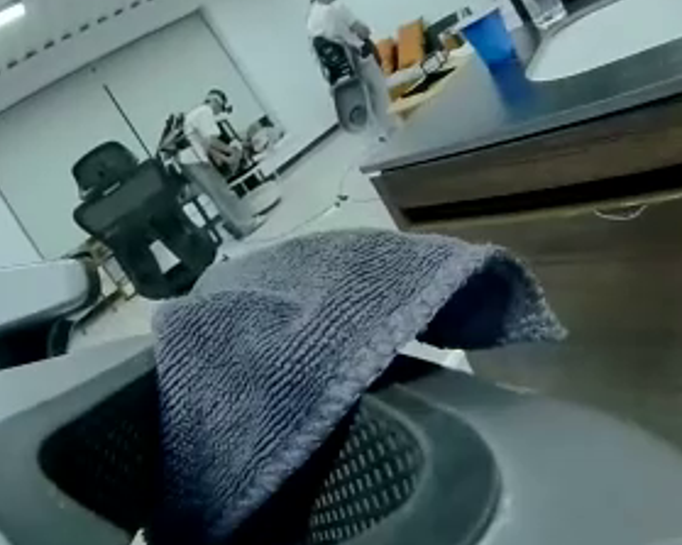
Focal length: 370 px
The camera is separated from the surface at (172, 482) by 0.09 m.
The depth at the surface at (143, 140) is 3.71 m.
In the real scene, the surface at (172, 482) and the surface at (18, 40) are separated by 4.26 m, point to point.
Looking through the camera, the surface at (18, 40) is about 2.18 m away.
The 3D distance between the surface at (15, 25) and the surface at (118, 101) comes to 1.52 m.
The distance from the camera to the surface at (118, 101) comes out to 3.43 m.
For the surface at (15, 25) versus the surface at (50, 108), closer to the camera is the surface at (15, 25).
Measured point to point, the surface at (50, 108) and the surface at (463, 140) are 4.51 m apart.
